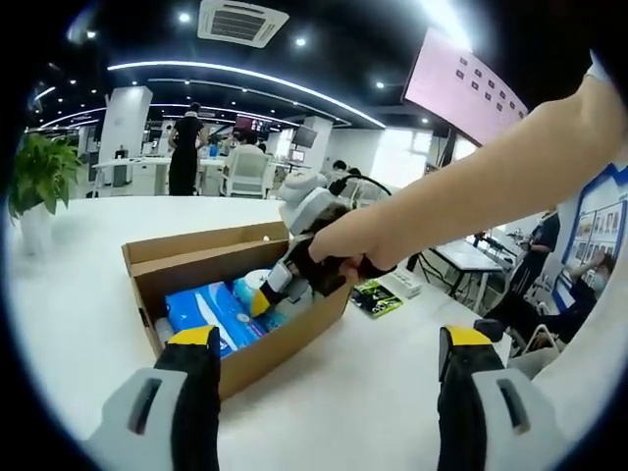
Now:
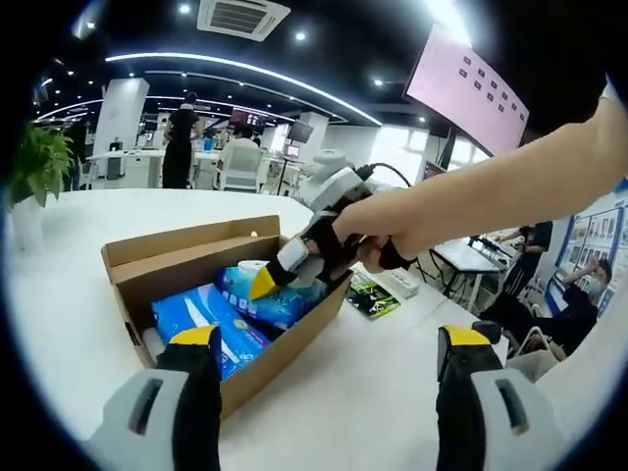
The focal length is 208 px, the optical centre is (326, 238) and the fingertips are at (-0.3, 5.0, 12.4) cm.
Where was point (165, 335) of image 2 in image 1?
[175, 324]
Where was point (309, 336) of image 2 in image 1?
[312, 331]
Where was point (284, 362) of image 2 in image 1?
[287, 354]
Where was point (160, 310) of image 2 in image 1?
[172, 302]
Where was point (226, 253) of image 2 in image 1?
[234, 254]
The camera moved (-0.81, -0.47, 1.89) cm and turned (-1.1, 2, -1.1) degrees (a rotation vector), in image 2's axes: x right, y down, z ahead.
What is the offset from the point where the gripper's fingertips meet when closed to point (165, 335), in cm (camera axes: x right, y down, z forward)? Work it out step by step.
Match in image 1: (175, 324)
Lens distortion: too large to triangulate
Depth by eye ~ 14.7 cm
Right of the camera ~ -16.6 cm
Down from the camera ~ 9.9 cm
From the fingertips = (right, down, depth) - fingertips = (-16.6, 9.9, 14.7) - (-0.3, 5.0, 12.4) = (-16.3, 4.9, 2.3) cm
Would the fingertips close on that exact spot? no
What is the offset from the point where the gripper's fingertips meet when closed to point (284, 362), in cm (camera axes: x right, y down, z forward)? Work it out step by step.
Match in image 1: (287, 354)
Lens distortion: too large to triangulate
Depth by eye ~ 20.3 cm
Right of the camera ~ -4.9 cm
Down from the camera ~ 14.2 cm
From the fingertips = (right, down, depth) - fingertips = (-4.9, 14.2, 20.3) - (-0.3, 5.0, 12.4) = (-4.6, 9.2, 7.9) cm
Would the fingertips close on that exact spot? no
